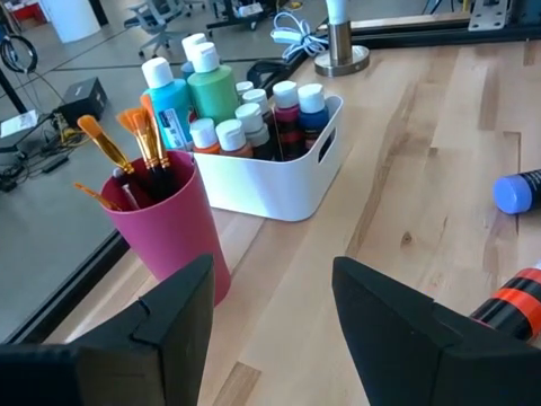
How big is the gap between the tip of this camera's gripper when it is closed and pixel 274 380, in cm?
17.0

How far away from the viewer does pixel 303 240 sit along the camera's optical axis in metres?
0.325

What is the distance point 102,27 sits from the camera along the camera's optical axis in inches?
166.94

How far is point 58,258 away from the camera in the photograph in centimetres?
166.7

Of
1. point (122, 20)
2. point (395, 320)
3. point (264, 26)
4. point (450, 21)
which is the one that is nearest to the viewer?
point (395, 320)

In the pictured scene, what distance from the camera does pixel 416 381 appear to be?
0.067 meters

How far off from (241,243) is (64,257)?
5.405 feet

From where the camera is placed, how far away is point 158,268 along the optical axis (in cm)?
27.8

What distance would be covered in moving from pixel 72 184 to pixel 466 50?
215.5cm

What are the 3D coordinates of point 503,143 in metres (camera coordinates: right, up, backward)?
(0.210, 0.054, -0.347)

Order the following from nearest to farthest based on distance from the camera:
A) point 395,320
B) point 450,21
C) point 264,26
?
point 395,320 < point 450,21 < point 264,26

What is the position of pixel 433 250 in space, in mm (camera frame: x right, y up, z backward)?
(123, -37, -288)

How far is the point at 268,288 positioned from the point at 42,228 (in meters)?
1.998

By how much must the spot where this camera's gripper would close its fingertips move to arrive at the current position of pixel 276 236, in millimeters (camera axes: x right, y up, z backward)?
(4, -10, -226)

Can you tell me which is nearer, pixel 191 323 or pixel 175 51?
pixel 191 323

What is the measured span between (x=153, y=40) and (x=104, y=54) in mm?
610

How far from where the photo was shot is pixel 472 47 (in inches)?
18.61

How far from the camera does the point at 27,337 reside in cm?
31.2

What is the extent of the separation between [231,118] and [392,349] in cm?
32.1

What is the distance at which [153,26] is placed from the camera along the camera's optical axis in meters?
3.621

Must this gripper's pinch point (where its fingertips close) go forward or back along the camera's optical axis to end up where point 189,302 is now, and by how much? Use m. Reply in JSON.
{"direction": "back", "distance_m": 0.036}

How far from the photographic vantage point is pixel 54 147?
8.216 feet

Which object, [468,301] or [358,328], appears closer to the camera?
[358,328]

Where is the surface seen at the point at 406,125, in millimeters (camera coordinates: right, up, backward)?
(143, 82, -399)

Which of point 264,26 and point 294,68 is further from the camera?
point 264,26

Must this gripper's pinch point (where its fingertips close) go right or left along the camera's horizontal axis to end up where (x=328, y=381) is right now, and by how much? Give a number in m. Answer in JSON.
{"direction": "right", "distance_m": 0.036}

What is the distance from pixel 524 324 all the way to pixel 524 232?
84 millimetres
